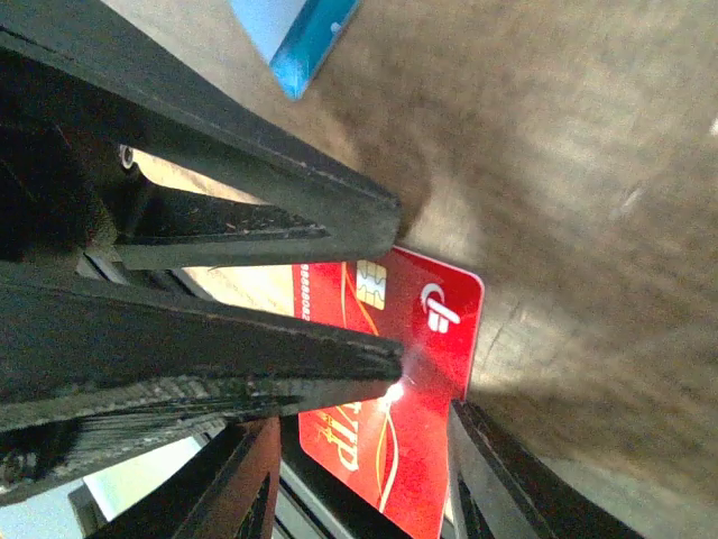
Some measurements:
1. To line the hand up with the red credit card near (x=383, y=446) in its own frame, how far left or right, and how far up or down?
0.5 cm right, 2.2 cm down
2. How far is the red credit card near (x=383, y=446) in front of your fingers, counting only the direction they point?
About 1.5 cm
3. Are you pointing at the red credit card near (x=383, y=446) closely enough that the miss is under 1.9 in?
Yes
